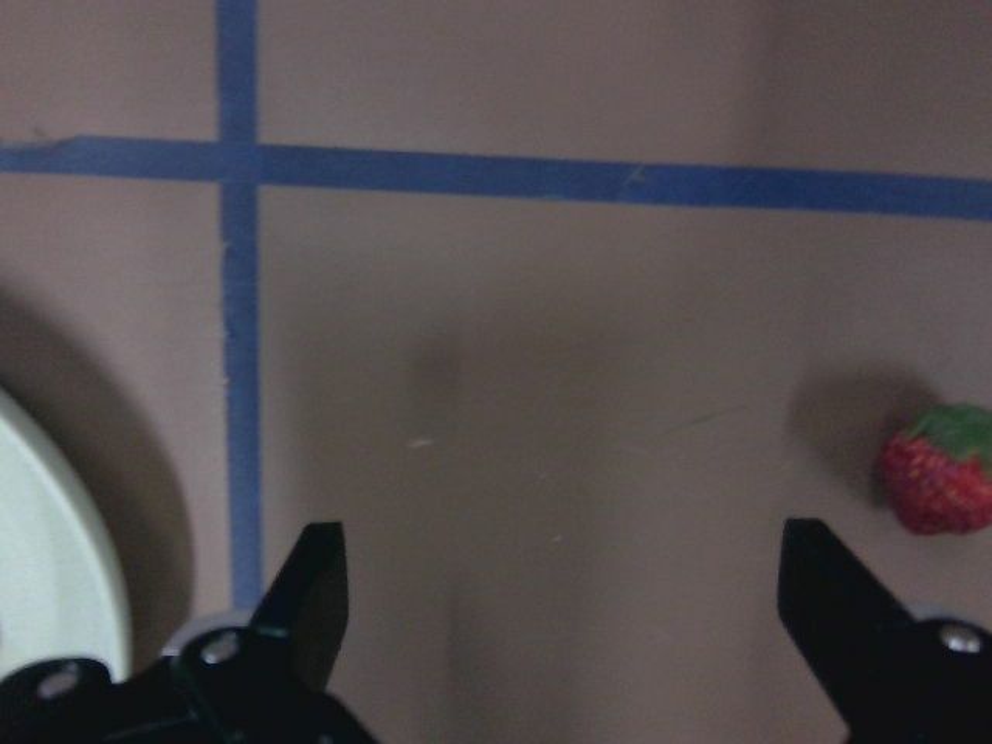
Q: In the wrist camera image, what side-to-side and up-down translation aligns the tool tip with the berry near 936,473? Use cm. Positive means right and up.
A: 9.3, 0.9
Q: how far do I still have to push forward to be even with the berry near 936,473
Use cm.
A: 2.3
